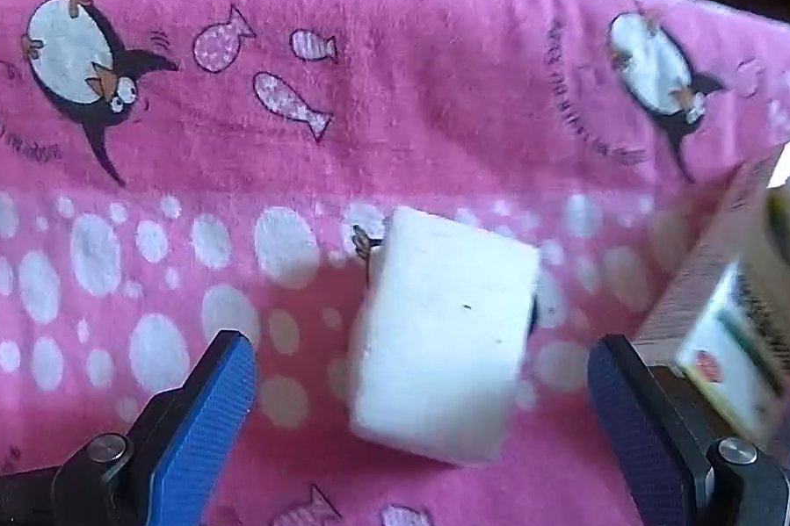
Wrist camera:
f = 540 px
Prompt: 0.081 m wide hole, the small white foam block located at 445,315 pass or not
Format: JSON
Response: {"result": true}

